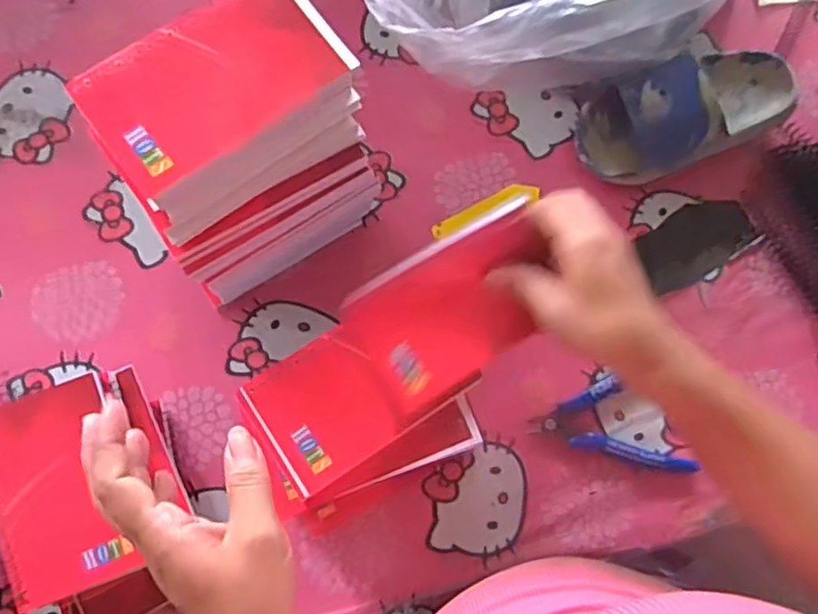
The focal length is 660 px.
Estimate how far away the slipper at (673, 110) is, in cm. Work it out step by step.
Edge pixels: (577, 153), (789, 64)
Real size parallel to the image plane ≈ 18.1 cm
Size in the image = √((789 - 577)² + (153 - 64)²) = 230 px
Depth = focal length · real size / size in the image = 660 · 18.1 / 230 = 51.9 cm
